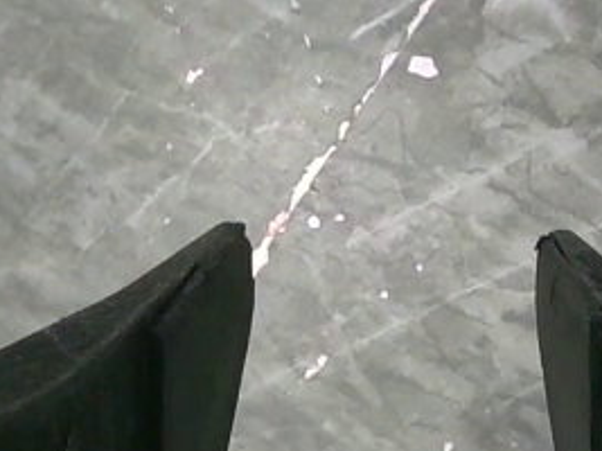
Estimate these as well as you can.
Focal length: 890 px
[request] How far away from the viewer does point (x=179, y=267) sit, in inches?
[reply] 5.1 inches
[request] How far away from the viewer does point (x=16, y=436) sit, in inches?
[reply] 2.9 inches
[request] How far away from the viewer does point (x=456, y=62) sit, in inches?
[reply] 9.7 inches
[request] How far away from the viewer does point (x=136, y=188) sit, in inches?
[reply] 11.9 inches
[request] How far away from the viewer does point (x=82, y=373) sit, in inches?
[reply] 3.5 inches
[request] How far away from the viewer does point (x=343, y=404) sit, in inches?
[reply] 11.5 inches
